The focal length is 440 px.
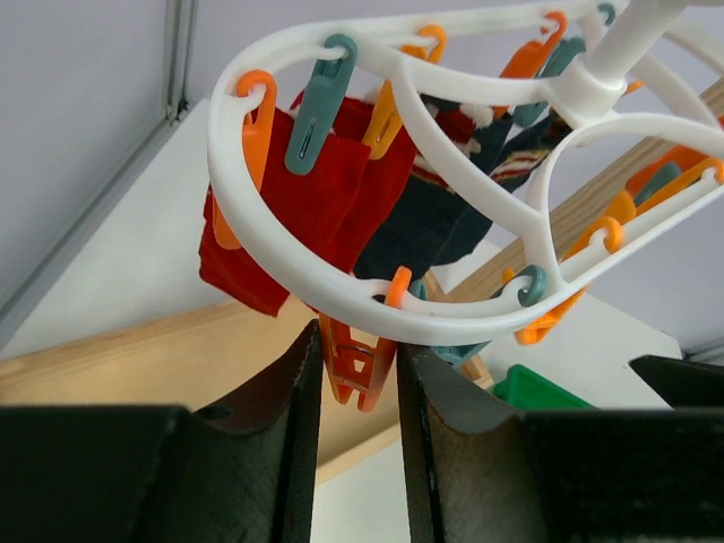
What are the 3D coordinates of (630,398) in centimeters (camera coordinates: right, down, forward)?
(49.7, 23.2, 82.2)

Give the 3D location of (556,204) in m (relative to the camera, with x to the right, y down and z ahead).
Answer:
(0.330, -0.123, 0.763)

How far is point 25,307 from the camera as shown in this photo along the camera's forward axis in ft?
1.64

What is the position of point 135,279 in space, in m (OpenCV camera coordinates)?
(-0.293, 0.006, 0.558)

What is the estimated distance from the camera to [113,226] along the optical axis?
1.902 feet

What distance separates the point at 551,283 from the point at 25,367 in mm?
498

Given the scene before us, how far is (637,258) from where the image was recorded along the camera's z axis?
2.707ft

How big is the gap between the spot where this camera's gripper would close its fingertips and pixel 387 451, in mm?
483

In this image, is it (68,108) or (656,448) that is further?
(68,108)

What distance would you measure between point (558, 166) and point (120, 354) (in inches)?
26.56

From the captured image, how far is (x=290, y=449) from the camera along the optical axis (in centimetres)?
7.6

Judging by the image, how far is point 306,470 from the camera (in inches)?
3.75

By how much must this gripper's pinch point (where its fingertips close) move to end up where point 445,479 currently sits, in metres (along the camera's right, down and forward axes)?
(0.012, 0.007, -0.095)

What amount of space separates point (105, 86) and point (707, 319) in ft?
3.79

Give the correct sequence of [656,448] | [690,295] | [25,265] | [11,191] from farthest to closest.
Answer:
[690,295] → [25,265] → [11,191] → [656,448]

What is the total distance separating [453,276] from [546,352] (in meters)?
0.22

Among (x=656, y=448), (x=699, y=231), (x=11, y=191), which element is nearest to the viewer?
(x=656, y=448)

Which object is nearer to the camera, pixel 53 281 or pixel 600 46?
pixel 600 46

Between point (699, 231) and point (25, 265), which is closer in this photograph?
point (25, 265)

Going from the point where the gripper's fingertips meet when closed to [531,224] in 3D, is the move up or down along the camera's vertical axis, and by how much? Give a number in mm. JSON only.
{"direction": "up", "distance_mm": 34}

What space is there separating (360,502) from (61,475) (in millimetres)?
568

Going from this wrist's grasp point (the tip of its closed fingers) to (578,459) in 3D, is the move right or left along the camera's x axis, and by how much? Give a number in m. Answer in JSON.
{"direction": "right", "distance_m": 0.017}

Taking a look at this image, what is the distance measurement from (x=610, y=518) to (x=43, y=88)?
0.57 metres

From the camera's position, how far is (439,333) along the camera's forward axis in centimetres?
11.7

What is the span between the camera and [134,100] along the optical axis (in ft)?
2.09

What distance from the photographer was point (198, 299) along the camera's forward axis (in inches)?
22.81

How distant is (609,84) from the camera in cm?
15.5
